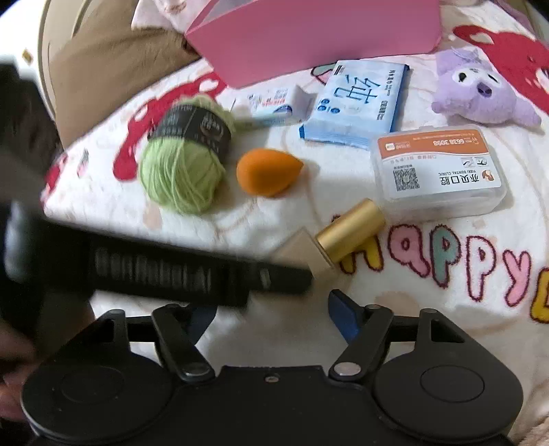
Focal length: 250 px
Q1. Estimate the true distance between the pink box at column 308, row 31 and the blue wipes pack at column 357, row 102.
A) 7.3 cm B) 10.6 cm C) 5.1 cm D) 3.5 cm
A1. B) 10.6 cm

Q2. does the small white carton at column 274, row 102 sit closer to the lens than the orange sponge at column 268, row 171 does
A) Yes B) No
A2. B) No

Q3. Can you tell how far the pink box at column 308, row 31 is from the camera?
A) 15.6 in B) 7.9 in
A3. B) 7.9 in

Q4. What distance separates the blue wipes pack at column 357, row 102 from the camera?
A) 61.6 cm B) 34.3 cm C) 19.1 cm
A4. C) 19.1 cm

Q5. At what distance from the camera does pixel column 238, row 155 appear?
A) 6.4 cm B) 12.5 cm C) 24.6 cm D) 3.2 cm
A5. C) 24.6 cm

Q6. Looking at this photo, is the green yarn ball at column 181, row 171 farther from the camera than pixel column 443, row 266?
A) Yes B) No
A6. A) Yes

